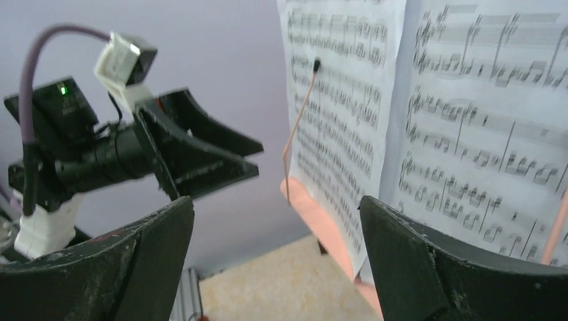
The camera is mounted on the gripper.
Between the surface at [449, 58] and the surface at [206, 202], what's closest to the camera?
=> It looks like the surface at [449, 58] is nearer.
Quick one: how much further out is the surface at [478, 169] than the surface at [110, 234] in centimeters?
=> About 6.5 cm.
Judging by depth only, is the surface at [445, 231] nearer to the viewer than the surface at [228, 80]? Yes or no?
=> Yes
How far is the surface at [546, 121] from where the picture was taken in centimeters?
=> 12.5 cm.
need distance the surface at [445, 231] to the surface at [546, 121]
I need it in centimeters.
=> Close to 9.3 cm.
